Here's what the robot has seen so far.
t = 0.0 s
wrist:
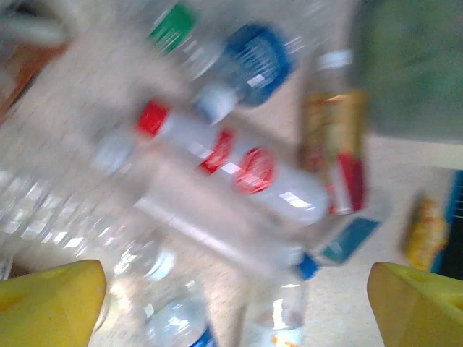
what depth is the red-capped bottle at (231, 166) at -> 9.6 inches
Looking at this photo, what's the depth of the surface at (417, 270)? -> 3.2 inches
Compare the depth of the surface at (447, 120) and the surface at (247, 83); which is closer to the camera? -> the surface at (247, 83)
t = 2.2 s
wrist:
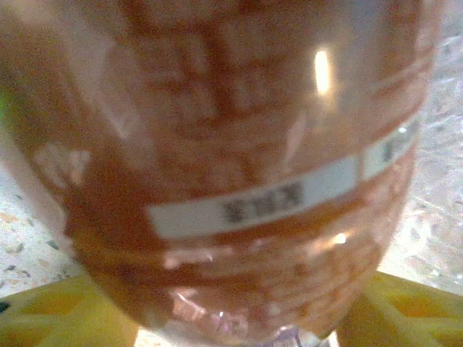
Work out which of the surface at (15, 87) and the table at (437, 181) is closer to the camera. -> the surface at (15, 87)
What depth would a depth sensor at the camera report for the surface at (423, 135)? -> 3.7 inches
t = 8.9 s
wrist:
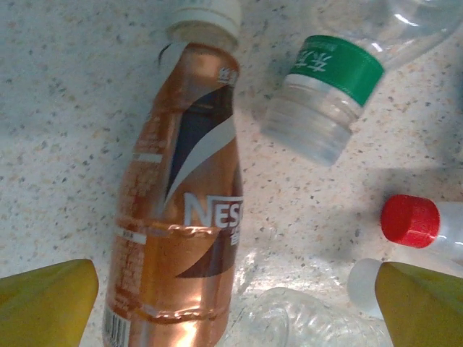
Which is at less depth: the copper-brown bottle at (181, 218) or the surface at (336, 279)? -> the copper-brown bottle at (181, 218)
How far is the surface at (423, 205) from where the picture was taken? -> 6.2 inches
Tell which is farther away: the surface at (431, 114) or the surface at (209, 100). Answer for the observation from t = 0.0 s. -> the surface at (431, 114)
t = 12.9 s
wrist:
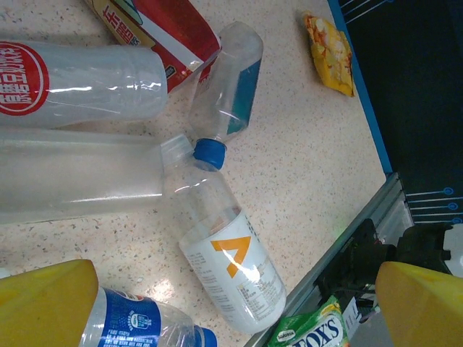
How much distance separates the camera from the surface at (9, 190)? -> 5.9 inches
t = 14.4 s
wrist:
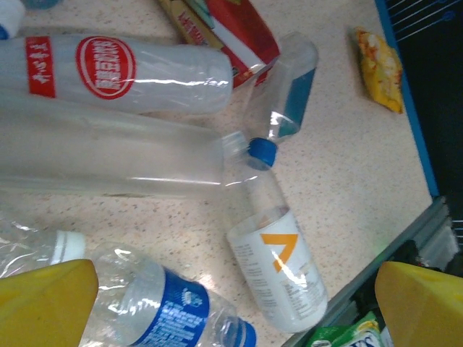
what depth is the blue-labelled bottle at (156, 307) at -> 6.9 inches
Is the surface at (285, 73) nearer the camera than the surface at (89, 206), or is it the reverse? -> the surface at (89, 206)
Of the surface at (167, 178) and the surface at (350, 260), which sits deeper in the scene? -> the surface at (350, 260)
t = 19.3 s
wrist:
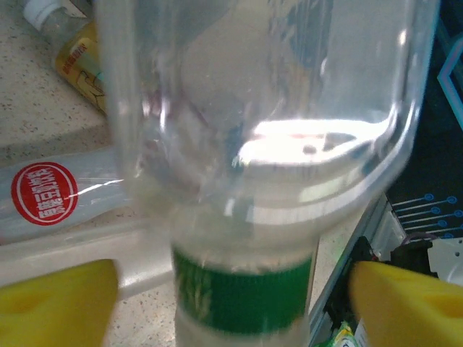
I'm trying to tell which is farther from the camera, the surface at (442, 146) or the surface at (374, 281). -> the surface at (442, 146)
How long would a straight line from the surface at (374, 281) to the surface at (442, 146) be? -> 26.4 inches
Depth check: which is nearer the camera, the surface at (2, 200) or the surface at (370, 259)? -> the surface at (2, 200)
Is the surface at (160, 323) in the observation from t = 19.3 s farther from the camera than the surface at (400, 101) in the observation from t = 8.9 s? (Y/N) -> Y
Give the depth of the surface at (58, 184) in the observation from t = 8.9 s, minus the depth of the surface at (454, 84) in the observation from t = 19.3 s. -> -15.8 inches
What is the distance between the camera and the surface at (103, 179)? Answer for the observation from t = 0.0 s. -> 9.2 inches
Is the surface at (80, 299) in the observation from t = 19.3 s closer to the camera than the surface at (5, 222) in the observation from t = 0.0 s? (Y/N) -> Y
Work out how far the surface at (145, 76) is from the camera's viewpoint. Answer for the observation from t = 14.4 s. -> 7.8 inches
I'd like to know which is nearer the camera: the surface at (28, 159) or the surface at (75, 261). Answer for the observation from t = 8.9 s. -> the surface at (75, 261)
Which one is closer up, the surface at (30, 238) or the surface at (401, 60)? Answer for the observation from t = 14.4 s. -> the surface at (30, 238)
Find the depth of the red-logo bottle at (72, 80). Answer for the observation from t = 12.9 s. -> 7.1 inches
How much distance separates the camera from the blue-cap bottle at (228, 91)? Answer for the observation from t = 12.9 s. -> 11.0 inches
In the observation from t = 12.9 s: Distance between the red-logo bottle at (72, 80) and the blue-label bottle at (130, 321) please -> 6.3 inches
